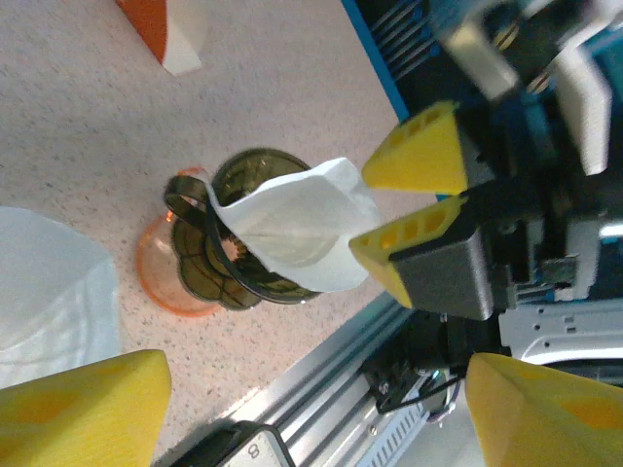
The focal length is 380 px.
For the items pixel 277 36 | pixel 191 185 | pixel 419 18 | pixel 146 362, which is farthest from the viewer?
pixel 419 18

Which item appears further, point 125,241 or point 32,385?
point 125,241

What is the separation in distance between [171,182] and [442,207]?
0.15 meters

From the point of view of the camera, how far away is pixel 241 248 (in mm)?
231

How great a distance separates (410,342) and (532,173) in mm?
402

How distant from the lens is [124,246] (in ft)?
1.11

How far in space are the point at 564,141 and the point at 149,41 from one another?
41.6cm

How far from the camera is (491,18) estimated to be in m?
0.11

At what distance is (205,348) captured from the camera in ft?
1.17

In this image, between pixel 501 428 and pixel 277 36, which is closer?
pixel 501 428

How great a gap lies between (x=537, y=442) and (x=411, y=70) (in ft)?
2.52

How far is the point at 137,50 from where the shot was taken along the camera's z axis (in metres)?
0.41

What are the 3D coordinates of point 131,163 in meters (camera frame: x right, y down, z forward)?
(-0.174, -0.067, 0.365)

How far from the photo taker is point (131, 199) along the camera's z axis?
35.5cm

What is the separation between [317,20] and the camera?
63.9 cm

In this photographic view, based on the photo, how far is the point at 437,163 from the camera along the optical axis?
8.29 inches

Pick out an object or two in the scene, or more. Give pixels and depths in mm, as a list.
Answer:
- orange-and-white block (170, 33): 384 mm

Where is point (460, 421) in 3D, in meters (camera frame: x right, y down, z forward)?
(0.223, 0.282, 0.561)
